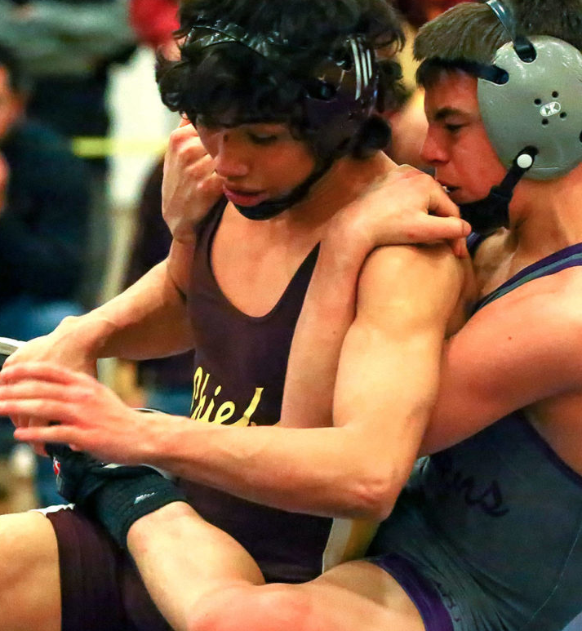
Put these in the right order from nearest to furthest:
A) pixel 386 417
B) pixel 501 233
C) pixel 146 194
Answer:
pixel 386 417 < pixel 501 233 < pixel 146 194

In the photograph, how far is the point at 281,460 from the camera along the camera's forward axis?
4788 millimetres

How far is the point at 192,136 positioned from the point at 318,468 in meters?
1.27

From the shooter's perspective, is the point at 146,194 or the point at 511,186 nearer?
the point at 511,186

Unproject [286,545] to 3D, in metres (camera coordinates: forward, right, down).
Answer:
(5.39, -0.01, 0.39)

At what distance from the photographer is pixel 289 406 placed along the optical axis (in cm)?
521

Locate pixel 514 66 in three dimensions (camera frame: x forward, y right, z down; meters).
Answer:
(5.17, 0.36, -0.40)

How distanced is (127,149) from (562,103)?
7.72 m

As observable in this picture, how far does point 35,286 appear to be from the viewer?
11221 mm

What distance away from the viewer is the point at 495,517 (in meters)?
5.32

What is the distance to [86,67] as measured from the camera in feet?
40.0

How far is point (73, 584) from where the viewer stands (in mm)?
5412

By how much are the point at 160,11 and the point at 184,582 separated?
5667 millimetres

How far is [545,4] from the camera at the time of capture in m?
5.31

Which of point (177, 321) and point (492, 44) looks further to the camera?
point (177, 321)

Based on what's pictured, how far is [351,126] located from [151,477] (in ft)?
2.41

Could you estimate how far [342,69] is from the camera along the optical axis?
5177mm

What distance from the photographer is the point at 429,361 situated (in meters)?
4.96

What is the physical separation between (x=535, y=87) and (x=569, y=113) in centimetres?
8

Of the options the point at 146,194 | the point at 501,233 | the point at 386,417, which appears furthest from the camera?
the point at 146,194

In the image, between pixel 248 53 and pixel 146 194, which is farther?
pixel 146 194

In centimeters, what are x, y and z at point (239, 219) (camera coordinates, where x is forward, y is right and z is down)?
(574, -9, -17)

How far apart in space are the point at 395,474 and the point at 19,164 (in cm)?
670
